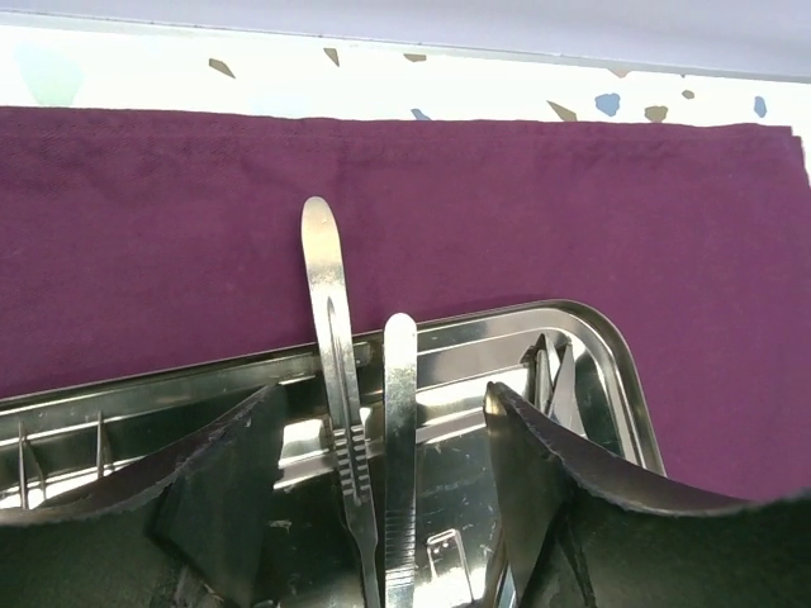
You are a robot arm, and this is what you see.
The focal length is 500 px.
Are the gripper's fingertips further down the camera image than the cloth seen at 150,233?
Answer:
yes
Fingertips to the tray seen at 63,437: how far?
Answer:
87 mm
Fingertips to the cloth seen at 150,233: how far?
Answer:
85 mm
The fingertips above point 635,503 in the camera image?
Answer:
yes
